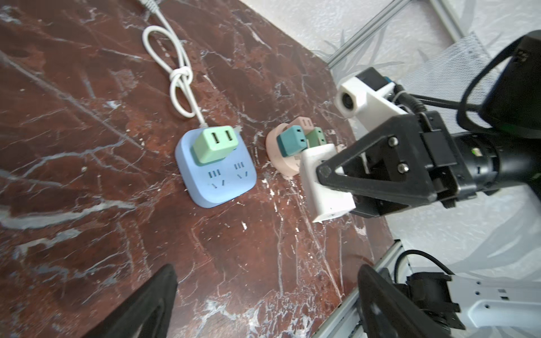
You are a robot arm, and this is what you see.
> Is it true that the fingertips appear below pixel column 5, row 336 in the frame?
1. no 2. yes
1. no
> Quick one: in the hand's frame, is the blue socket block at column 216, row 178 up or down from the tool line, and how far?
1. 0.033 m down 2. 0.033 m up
1. 0.033 m down
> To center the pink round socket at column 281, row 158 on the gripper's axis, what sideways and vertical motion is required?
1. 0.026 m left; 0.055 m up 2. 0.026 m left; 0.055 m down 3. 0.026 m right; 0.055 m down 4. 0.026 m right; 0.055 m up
3. 0.026 m right; 0.055 m down
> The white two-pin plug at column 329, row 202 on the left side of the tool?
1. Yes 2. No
2. No
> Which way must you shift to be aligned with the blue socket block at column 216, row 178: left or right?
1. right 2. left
2. left
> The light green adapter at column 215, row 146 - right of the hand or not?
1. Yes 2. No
2. No
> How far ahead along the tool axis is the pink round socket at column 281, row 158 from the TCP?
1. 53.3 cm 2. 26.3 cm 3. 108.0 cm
2. 26.3 cm
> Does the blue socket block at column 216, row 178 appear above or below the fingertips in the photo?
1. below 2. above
2. above
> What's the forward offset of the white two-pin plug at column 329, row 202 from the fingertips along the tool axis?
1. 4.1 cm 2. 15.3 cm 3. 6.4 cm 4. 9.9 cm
3. 6.4 cm
